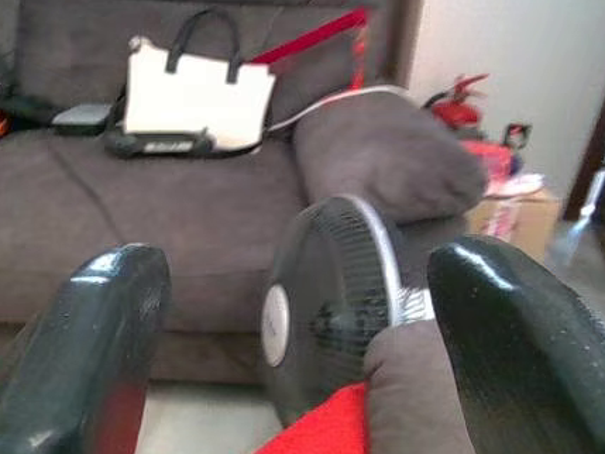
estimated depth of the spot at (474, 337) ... 8.9 cm
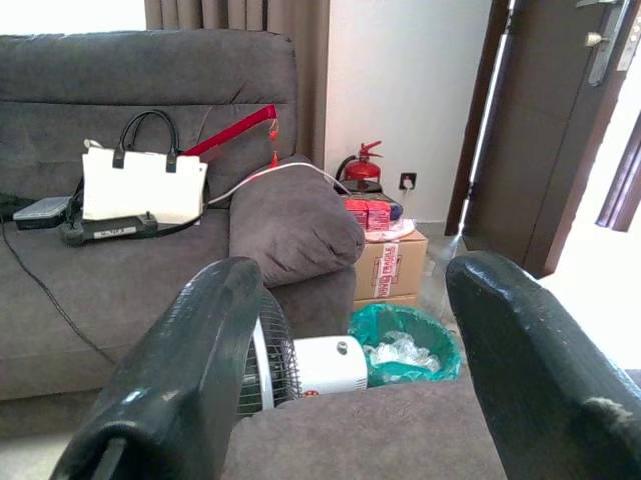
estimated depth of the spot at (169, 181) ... 103.3 cm
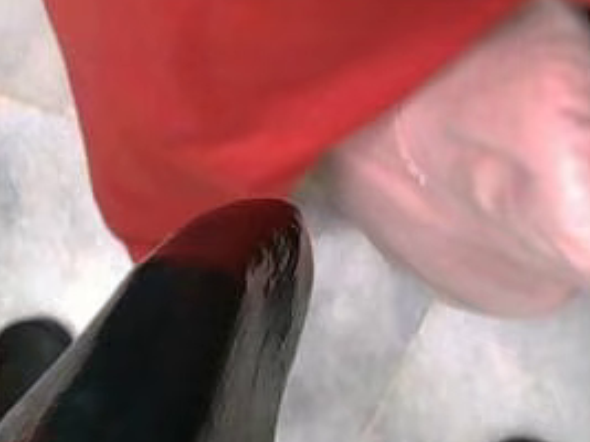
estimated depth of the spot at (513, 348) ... 62.1 cm
